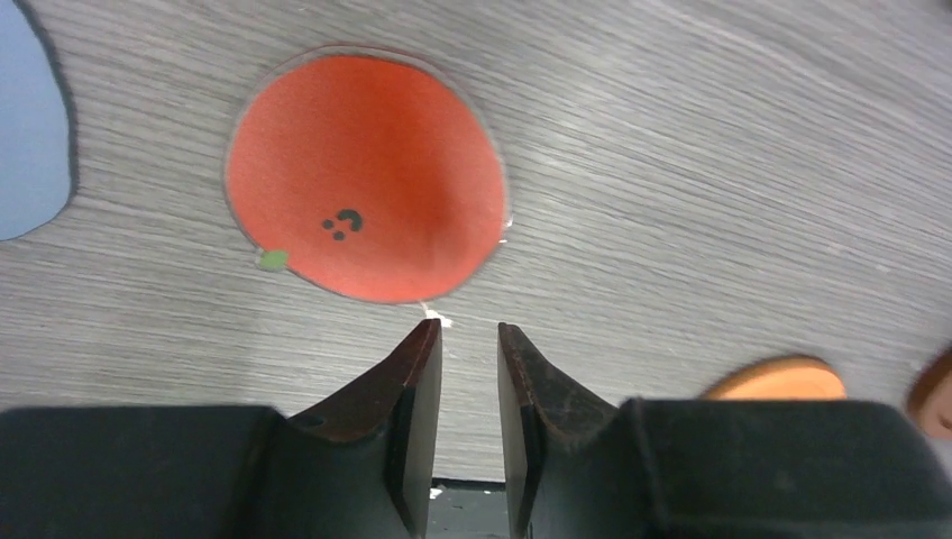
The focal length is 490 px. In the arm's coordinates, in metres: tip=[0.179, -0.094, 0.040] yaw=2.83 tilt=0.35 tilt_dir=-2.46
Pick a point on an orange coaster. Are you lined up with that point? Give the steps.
Orange coaster: pixel (365, 182)
Spot straight below the gripper: (451, 279)
Offset right in the image ≈ -0.025 m
Offset up in the image ≈ 0.039 m
Image right, in the arm's axes = (cos(yaw), sin(yaw)) = (cos(2.83), sin(2.83)) = (-0.952, 0.307)
Image up, in the arm's axes = (-sin(yaw), cos(yaw)) = (-0.307, -0.952)
Move = offset right × image right + offset up × image up = -0.025 × (-0.952, 0.307) + 0.039 × (-0.307, -0.952) = (0.012, -0.045) m
Goal = tip + move = (0.179, -0.094) + (0.012, -0.045) = (0.191, -0.139) m
Length of the move = √(0.012² + (-0.045)²) = 0.047 m
Lined up (within 0.02 m)? 0.047 ≥ 0.02, so no
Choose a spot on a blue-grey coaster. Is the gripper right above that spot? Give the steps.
Blue-grey coaster: pixel (37, 148)
Spot straight below the gripper: (451, 279)
Offset right in the image ≈ -0.108 m
Offset up in the image ≈ 0.055 m
Image right, in the arm's axes = (cos(yaw), sin(yaw)) = (cos(2.83), sin(2.83)) = (-0.952, 0.307)
Image up, in the arm's axes = (-sin(yaw), cos(yaw)) = (-0.307, -0.952)
Move = offset right × image right + offset up × image up = -0.108 × (-0.952, 0.307) + 0.055 × (-0.307, -0.952) = (0.086, -0.086) m
Goal = tip + move = (0.179, -0.094) + (0.086, -0.086) = (0.265, -0.180) m
Length of the move = √(0.086² + (-0.086)²) = 0.122 m
Lined up (within 0.02 m)? 0.122 ≥ 0.02, so no
